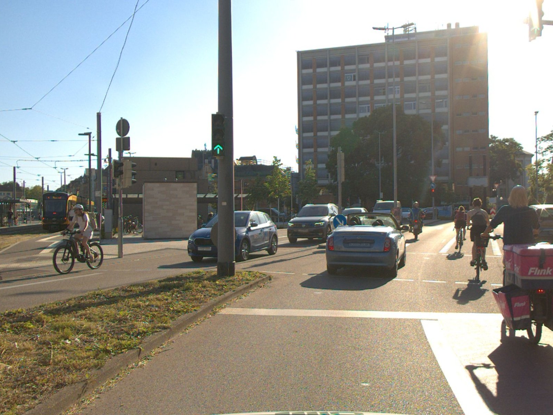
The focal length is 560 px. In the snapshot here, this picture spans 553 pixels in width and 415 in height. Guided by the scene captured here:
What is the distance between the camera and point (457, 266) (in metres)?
14.8

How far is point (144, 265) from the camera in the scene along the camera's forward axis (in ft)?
53.6

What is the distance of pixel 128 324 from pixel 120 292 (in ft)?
8.84

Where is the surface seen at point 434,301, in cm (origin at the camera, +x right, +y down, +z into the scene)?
(267, 151, 936)

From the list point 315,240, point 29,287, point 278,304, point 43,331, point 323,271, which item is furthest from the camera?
point 315,240

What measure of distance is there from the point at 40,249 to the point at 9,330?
17.1 m

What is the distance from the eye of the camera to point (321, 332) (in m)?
6.86

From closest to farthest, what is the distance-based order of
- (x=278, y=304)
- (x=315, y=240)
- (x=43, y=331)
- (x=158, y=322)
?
1. (x=43, y=331)
2. (x=158, y=322)
3. (x=278, y=304)
4. (x=315, y=240)

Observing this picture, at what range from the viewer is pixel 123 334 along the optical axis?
6.26 m

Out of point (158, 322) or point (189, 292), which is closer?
point (158, 322)

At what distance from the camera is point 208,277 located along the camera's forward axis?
36.7 feet

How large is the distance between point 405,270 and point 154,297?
7437 mm

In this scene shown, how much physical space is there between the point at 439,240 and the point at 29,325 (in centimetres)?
2162

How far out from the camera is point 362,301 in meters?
9.34

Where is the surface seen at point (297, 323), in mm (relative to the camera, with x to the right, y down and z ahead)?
(287, 1484, 7473)

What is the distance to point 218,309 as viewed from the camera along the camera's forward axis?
8.30 metres

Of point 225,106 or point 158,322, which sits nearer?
point 158,322

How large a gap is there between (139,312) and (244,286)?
277cm

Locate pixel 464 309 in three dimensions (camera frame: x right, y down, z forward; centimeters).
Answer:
(292, 151, 860)

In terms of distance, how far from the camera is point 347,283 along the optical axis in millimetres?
11572

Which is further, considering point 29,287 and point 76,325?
point 29,287

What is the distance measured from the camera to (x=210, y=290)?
9491 millimetres

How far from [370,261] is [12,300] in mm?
7006
